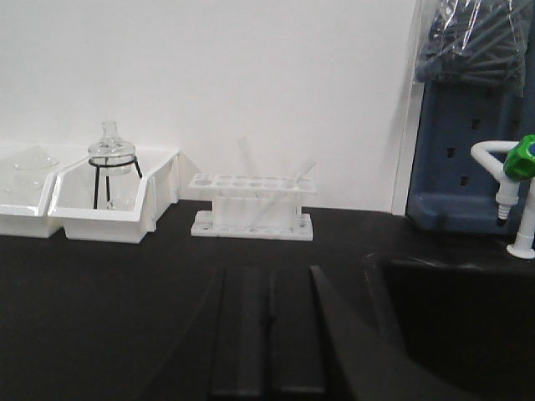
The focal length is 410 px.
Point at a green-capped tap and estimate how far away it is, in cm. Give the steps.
Location: (519, 166)
Endpoints: (519, 141), (519, 180)
Span in pixels = 180 - 141 = 39 px
Physical span ≈ 5.9 cm
Distance from the camera = focal length * physical span / span in pixels = 410 * 5.9 / 39 = 62.0 cm
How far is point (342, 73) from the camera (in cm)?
79.5
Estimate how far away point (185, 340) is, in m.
0.085
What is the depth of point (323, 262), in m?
0.670
